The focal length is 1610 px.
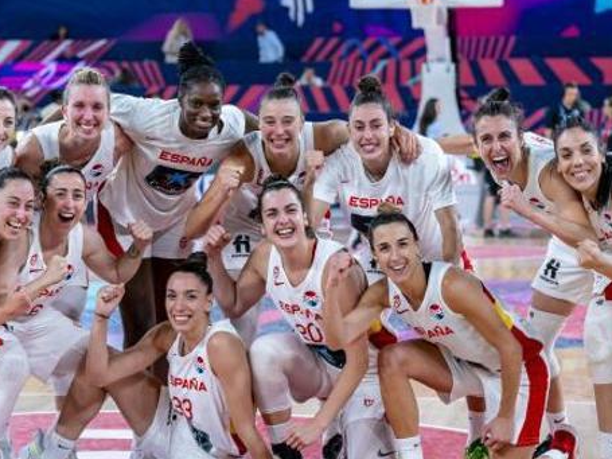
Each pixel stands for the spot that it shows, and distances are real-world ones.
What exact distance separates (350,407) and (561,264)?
1170 millimetres

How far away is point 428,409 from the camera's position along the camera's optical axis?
8355 mm

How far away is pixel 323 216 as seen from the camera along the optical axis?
7125mm

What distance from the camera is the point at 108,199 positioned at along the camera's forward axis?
750 centimetres

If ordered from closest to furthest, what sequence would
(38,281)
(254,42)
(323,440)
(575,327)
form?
1. (38,281)
2. (323,440)
3. (575,327)
4. (254,42)

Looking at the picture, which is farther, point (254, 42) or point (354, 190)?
point (254, 42)

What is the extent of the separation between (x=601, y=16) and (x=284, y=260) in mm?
17652

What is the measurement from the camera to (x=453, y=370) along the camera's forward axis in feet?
21.6

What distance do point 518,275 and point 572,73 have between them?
28.8ft

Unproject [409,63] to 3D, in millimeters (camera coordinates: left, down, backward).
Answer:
(-1442, -2304, -22468)

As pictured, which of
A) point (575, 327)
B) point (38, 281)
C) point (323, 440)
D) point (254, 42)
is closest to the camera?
point (38, 281)

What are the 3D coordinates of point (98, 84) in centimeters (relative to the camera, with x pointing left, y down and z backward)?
(87, -61, -675)

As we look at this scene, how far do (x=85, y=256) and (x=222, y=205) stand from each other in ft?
2.11

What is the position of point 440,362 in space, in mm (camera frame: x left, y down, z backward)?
(-547, 542, -6539)

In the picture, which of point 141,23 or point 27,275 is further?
point 141,23

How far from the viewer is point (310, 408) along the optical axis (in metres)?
8.33

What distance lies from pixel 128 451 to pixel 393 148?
1.83 meters

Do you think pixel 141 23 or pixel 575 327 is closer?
pixel 575 327

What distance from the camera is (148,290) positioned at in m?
7.53

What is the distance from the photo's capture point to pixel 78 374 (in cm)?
665

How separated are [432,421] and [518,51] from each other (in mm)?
15474

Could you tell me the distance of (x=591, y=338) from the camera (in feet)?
21.2

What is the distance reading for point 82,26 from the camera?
2418 centimetres
